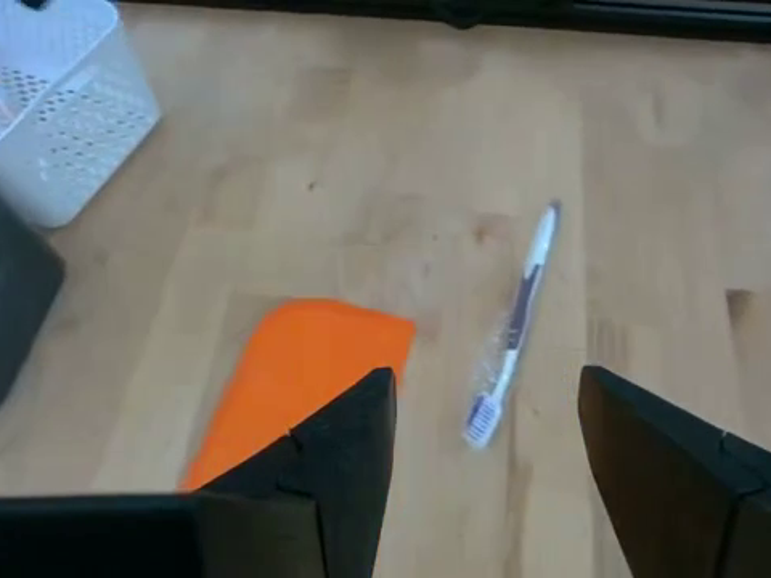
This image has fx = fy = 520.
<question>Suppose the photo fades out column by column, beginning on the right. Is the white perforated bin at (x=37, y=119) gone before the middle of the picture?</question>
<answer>no</answer>
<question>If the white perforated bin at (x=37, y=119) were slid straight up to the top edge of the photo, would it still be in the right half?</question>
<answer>no</answer>
